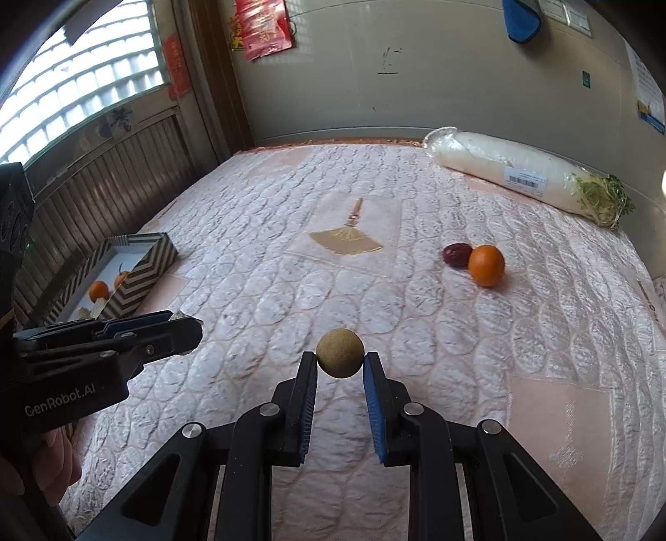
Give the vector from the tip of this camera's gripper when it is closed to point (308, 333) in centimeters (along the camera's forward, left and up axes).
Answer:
(4.9, 2.0, 0.9)

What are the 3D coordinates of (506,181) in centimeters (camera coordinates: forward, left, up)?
(26.0, -22.9, 15.2)

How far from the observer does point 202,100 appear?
0.519 m

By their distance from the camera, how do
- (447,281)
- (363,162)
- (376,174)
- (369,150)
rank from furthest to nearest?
(369,150) → (363,162) → (376,174) → (447,281)

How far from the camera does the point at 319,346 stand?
12.1cm

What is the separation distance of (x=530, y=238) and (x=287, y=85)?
0.736 m

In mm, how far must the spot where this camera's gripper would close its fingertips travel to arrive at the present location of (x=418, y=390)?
53

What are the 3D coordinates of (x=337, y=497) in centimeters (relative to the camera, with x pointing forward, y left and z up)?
(10.3, -0.1, -10.6)

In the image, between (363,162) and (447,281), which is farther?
(363,162)

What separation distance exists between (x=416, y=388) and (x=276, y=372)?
0.295 feet

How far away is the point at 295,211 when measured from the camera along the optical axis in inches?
11.74

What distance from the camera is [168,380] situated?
16.5 centimetres

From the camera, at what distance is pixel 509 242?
8.22 inches

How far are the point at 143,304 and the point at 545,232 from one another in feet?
1.521

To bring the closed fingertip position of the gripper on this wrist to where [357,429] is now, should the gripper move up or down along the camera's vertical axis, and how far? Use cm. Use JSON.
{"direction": "down", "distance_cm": 3.9}

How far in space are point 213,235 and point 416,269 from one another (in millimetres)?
246

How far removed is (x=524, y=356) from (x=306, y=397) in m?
0.147

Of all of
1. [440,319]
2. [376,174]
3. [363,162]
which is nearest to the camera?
[440,319]

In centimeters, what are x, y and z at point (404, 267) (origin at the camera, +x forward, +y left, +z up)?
(20.8, -5.9, 2.3)

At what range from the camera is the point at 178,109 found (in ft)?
1.510

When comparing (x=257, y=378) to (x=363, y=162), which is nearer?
(x=257, y=378)

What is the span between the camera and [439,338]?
16.0 centimetres

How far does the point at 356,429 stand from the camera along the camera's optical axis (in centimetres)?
12.9

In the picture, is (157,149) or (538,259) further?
(157,149)

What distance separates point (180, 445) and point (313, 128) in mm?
805

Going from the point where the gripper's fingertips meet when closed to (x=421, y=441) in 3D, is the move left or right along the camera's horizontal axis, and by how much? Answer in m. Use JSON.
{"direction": "right", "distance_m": 0.024}

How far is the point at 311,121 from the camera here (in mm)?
631
